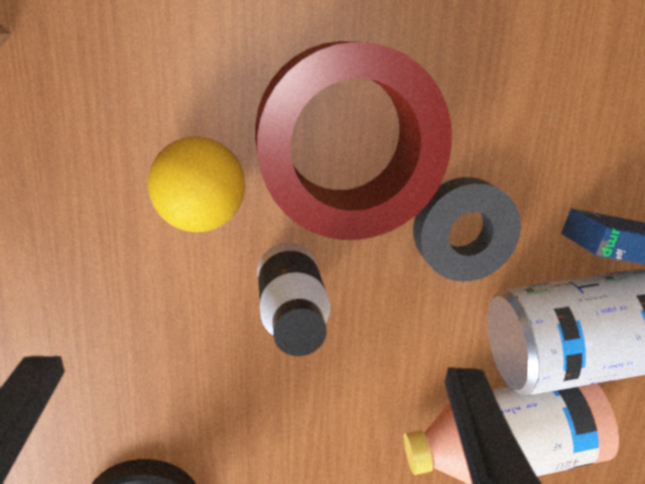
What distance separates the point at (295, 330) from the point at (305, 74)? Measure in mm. Approx. 140 mm
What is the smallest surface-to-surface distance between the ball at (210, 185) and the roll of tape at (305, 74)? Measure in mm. Approx. 11 mm
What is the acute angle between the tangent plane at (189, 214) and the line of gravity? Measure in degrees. Approx. 67 deg
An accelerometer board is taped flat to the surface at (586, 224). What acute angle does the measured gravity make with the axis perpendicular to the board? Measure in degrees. Approx. 90 deg
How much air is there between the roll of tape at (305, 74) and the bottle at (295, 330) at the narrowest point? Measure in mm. Approx. 25 mm
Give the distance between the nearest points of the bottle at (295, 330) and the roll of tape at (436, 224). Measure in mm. Approx. 71 mm
